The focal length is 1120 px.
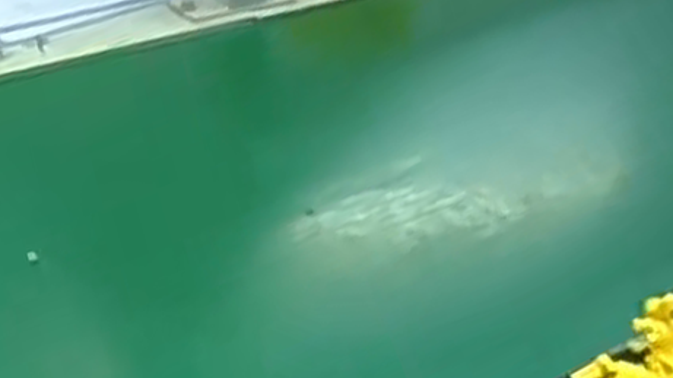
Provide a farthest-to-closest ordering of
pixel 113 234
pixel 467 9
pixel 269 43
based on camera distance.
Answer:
pixel 467 9 > pixel 113 234 > pixel 269 43

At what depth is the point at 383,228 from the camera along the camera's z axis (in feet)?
2.065

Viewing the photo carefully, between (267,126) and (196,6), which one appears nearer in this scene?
(196,6)

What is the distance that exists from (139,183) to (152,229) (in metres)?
0.050

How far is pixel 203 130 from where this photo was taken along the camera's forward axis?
924mm

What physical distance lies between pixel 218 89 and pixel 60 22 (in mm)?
153

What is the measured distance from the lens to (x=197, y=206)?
3.225ft

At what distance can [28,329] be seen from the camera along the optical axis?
0.989m

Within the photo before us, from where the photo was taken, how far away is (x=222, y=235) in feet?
3.367

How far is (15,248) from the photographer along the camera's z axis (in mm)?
944

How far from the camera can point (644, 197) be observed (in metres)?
1.722

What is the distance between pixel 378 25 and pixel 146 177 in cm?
25.0

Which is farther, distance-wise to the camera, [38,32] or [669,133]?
[669,133]

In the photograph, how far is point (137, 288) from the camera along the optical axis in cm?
100.0

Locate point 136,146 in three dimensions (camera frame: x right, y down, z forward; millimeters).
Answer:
(-167, -36, 924)

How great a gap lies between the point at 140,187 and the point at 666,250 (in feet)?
3.555

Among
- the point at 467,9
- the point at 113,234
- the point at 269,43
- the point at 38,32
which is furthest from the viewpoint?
the point at 467,9

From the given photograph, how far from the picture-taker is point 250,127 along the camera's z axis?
0.958m

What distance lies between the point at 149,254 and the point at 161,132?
0.426ft

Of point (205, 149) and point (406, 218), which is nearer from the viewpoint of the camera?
point (406, 218)

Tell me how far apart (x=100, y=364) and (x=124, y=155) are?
21.5 centimetres

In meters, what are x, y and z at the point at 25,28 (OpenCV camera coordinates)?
(-0.220, -0.114, 0.778)

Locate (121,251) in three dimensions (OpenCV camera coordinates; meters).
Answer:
(-0.191, 0.056, 0.982)
